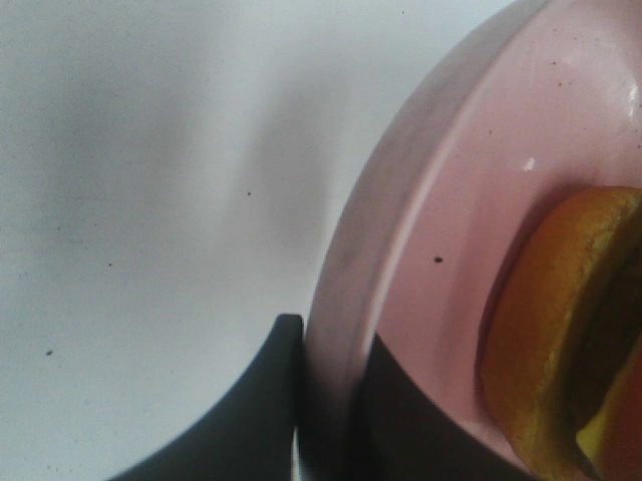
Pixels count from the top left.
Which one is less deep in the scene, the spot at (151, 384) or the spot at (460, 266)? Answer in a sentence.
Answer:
The spot at (460, 266) is nearer.
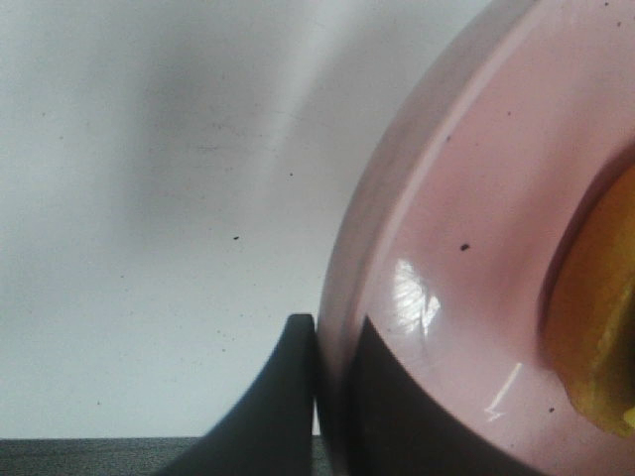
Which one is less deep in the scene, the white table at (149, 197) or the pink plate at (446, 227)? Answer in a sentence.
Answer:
The pink plate is nearer.
